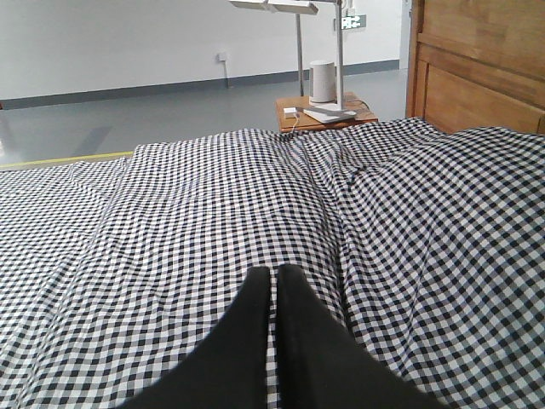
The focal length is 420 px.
Operator: How far is the spot at pixel (338,201) from me, looking through this camera?
1) 1.882 metres 2) 3.520 metres 3) 1.007 metres
Robot: 3
Operator: Quick one: the spot at pixel (188,311) or the spot at pixel (226,221), which is farther out from the camera?
1) the spot at pixel (226,221) 2) the spot at pixel (188,311)
Robot: 1
Operator: camera to the spot at pixel (462,70) distance pls
1) 0.862 metres 2) 1.263 metres 3) 0.589 metres
Robot: 2
Operator: Give me the depth of the spot at pixel (408,246).
1) 1.065 metres 2) 0.755 metres 3) 0.536 metres
Robot: 2
Operator: how far is it the spot at pixel (188,311) to the spot at pixel (408,246)
1) 1.336 metres 2) 0.727 metres 3) 0.396 metres
Robot: 3
Operator: ok so the spot at pixel (243,265) and the spot at pixel (38,185), which one is further away from the camera in this shot
1) the spot at pixel (38,185) 2) the spot at pixel (243,265)
Robot: 1
Operator: Can you estimate how far the spot at pixel (226,221) is from the spot at pixel (38,185)?
1) 0.271 metres 2) 0.577 metres 3) 0.842 metres 4) 0.396 metres
Robot: 3
Operator: How long would a straight line from the spot at pixel (243,265) to the spot at pixel (462,70) be?
1) 0.558 metres 2) 0.947 metres
Robot: 2
